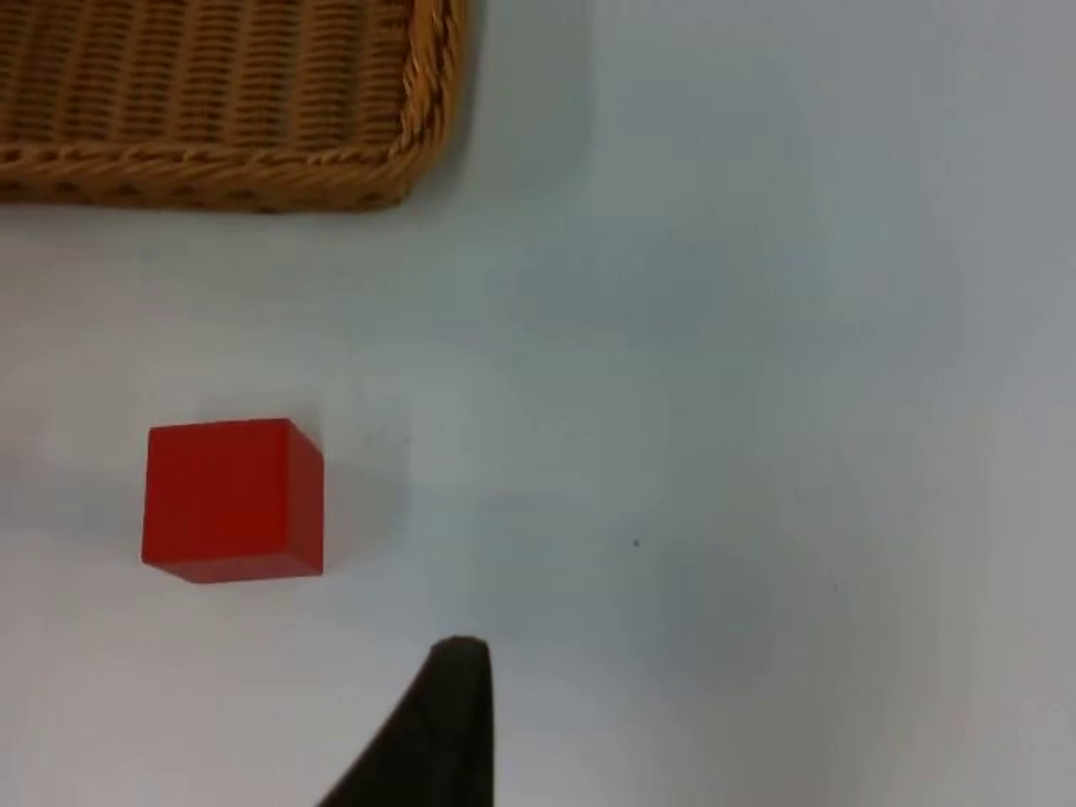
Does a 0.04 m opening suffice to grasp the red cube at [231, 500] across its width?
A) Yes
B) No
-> B
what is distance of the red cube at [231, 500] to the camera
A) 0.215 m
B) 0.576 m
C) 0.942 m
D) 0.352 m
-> D
